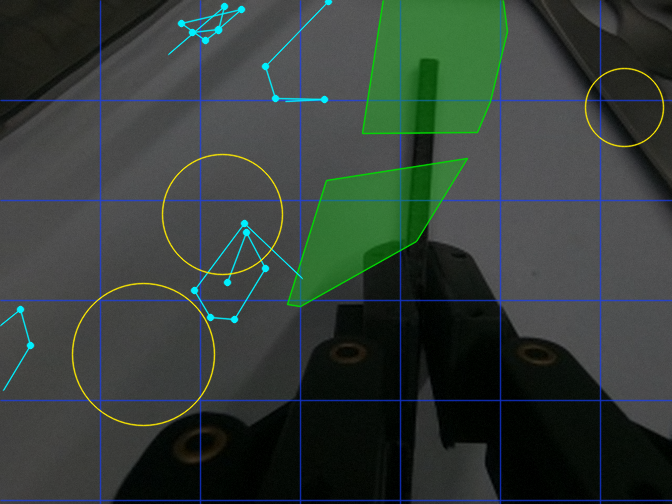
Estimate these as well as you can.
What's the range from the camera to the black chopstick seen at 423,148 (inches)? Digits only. 5.1
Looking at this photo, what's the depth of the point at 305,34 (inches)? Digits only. 6.0
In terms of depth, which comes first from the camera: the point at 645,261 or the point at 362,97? point at 645,261
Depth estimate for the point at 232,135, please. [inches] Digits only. 5.3
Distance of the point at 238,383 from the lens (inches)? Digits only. 4.3
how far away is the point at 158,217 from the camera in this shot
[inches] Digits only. 4.9
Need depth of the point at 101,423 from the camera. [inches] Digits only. 4.1
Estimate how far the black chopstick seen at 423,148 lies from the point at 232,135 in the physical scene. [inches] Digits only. 2.2
